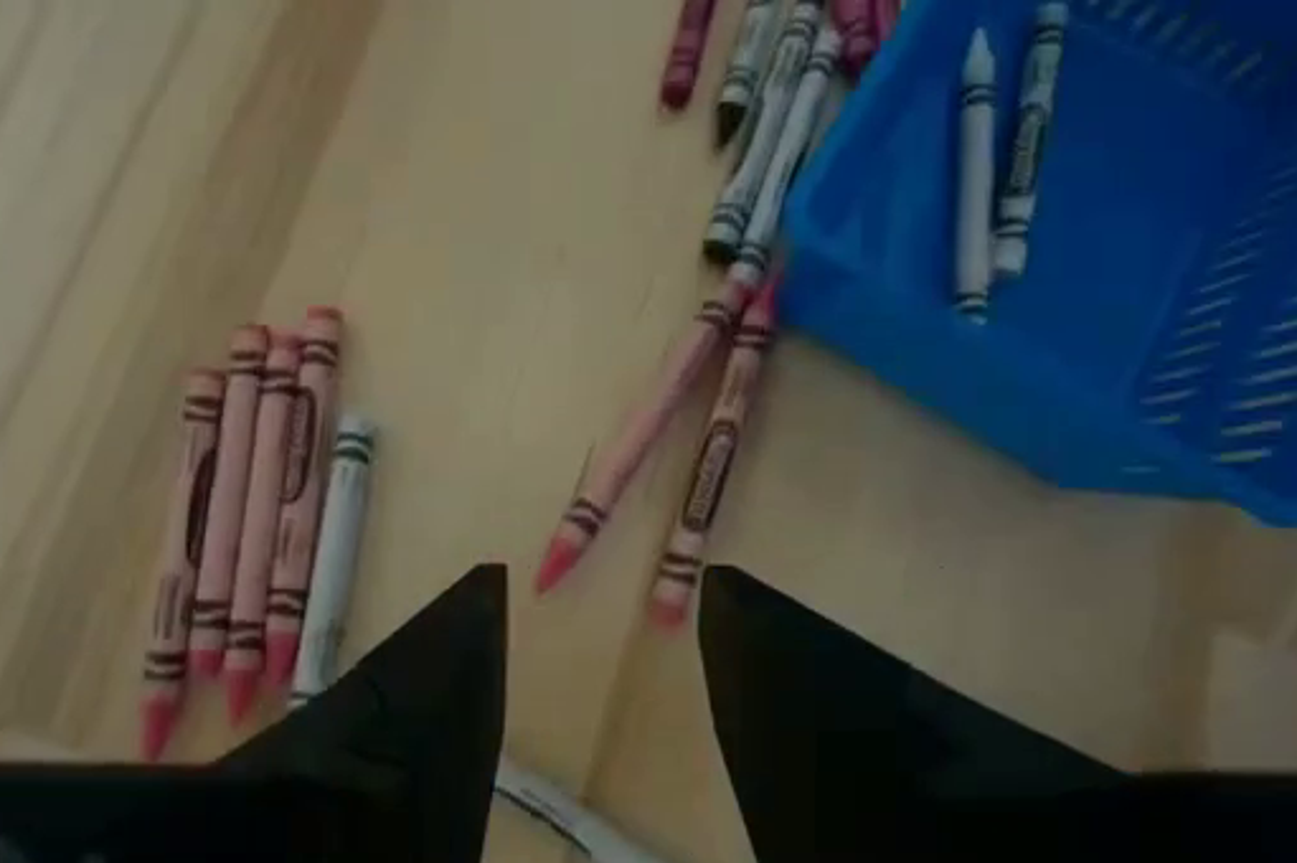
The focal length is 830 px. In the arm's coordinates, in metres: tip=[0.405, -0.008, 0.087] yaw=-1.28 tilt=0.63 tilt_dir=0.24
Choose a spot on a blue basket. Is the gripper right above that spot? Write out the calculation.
Blue basket: at (1090, 232)
Where the gripper would land: (568, 648)
Gap right in the image ≈ 0.141 m
Gap up in the image ≈ 0.107 m
Image right, in the arm's axes = (cos(yaw), sin(yaw)) = (cos(-1.28), sin(-1.28)) = (0.287, -0.958)
Image up, in the arm's axes = (-sin(yaw), cos(yaw)) = (0.958, 0.287)
Move = gap right · image right + gap up · image up = 0.141 · (0.287, -0.958) + 0.107 · (0.958, 0.287) = (0.143, -0.104) m
New position = tip + move = (0.405, -0.008) + (0.143, -0.104) = (0.548, -0.112) m
Distance to move = √(0.143² + (-0.104)²) = 0.177 m
Lined up (within 0.02 m)? 0.177 ≥ 0.02, so no
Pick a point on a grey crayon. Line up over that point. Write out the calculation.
Grey crayon: at (582, 838)
Where the gripper would land: (568, 648)
Gap right in the image ≈ 0.003 m
Gap up in the image ≈ -0.042 m
Image right, in the arm's axes = (cos(yaw), sin(yaw)) = (cos(-1.28), sin(-1.28)) = (0.287, -0.958)
Image up, in the arm's axes = (-sin(yaw), cos(yaw)) = (0.958, 0.287)
Move = gap right · image right + gap up · image up = 0.003 · (0.287, -0.958) + (-0.042) · (0.958, 0.287) = (-0.039, -0.015) m
New position = tip + move = (0.405, -0.008) + (-0.039, -0.015) = (0.366, -0.023) m
Distance to move = √((-0.039)² + (-0.015)²) = 0.042 m
Lined up already (within 0.02 m)? 0.042 ≥ 0.02, so no
